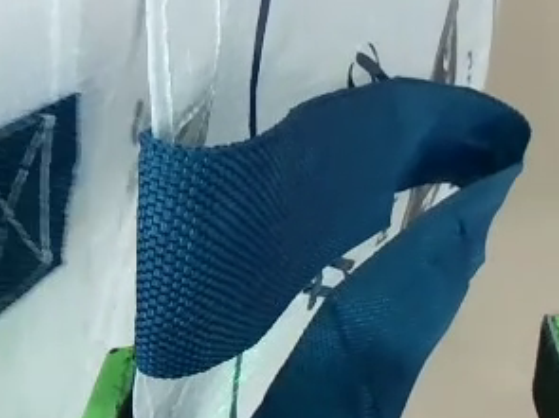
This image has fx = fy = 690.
**distance pixel (x=25, y=350) and pixel (x=131, y=383)
(in centimetres) Format: JSON**
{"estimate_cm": 2.1}

**what depth is pixel (x=182, y=226) at
(in centimetres) Format: JSON**
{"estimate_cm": 10.0}

**Along the viewing direction, how far away is pixel (x=510, y=417), in centimetres? Format: JSON**
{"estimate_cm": 46.3}

**Which is closer to where the photo was taken from, pixel (x=25, y=350) or pixel (x=472, y=320)? Format: JSON**
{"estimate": "pixel (x=25, y=350)"}

**Distance from pixel (x=510, y=417) to pixel (x=472, y=320), in centimetres? Format: JSON**
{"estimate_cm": 9.6}

